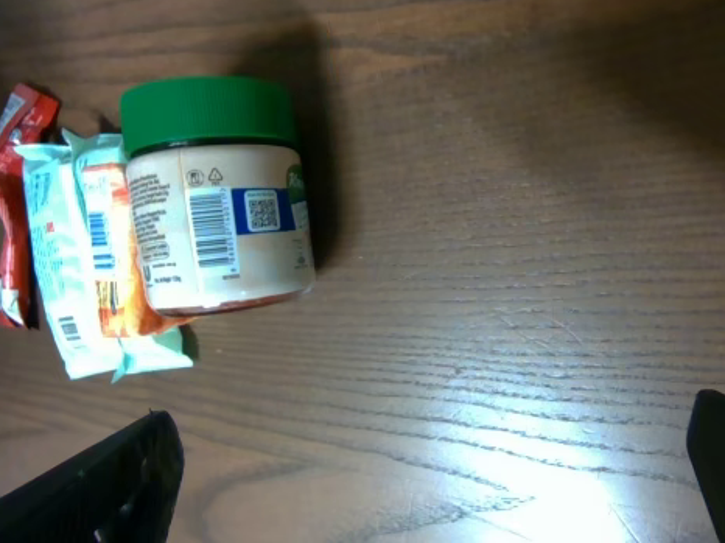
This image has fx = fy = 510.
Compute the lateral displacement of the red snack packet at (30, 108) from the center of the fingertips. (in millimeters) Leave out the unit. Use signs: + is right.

-227

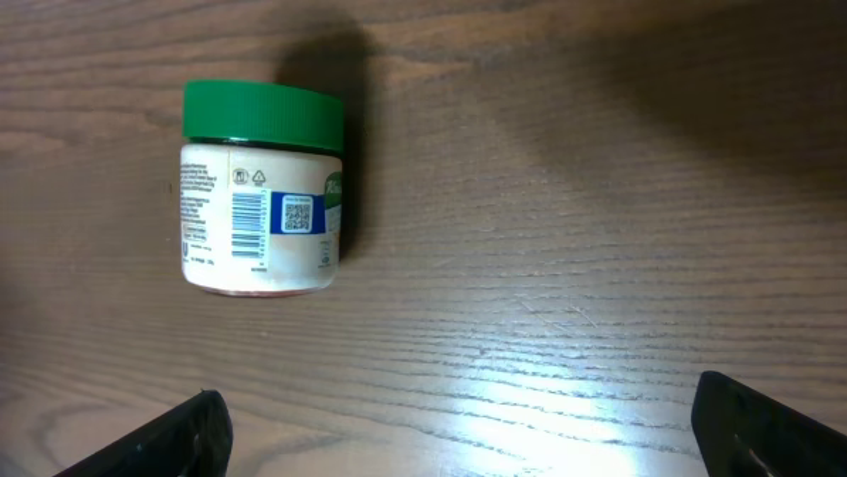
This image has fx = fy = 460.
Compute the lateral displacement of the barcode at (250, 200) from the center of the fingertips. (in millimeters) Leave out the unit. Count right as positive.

-77

